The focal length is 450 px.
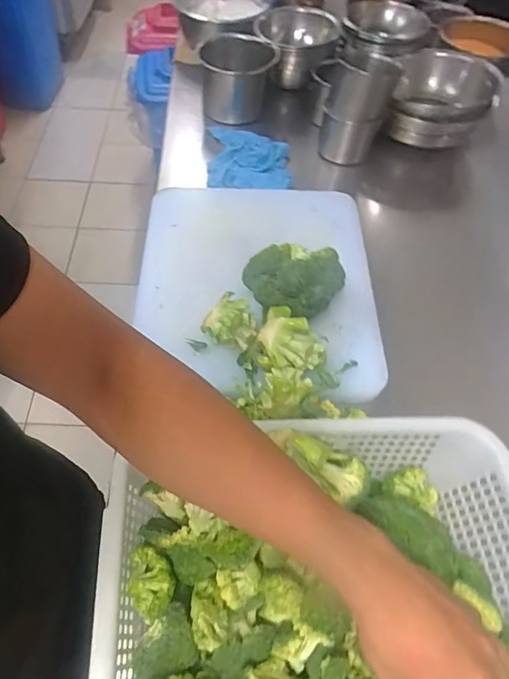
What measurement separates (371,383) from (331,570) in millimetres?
336

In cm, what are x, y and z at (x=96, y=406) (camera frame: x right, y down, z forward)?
(-10.3, 4.4, 28.6)

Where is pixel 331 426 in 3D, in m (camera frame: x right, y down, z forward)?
(0.077, 0.091, 0.471)

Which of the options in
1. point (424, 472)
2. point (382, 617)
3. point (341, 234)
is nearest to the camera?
point (382, 617)

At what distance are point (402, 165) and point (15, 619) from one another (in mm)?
1017

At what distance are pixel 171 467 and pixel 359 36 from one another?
0.991m

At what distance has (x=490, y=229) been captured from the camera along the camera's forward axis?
0.900 meters

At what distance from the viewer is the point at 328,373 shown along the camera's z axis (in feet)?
1.922

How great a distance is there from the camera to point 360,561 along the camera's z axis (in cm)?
30.4

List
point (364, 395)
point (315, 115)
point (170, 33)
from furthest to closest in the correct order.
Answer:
point (170, 33) → point (315, 115) → point (364, 395)

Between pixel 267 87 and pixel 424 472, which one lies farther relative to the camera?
pixel 267 87

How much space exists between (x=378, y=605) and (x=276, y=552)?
5.85 inches

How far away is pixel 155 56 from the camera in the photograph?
167.3 centimetres

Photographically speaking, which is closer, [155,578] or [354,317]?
[155,578]

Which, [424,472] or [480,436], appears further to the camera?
[424,472]

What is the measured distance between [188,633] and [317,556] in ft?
0.552

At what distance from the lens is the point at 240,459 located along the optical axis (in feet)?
1.017

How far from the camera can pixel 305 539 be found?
309 millimetres

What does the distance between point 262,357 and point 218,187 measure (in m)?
0.366

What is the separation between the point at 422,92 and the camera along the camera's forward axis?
0.966 m

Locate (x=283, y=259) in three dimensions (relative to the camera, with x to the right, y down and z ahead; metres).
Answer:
(0.033, -0.098, 0.566)

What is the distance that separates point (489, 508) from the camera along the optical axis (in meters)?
0.471

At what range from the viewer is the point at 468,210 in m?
0.915
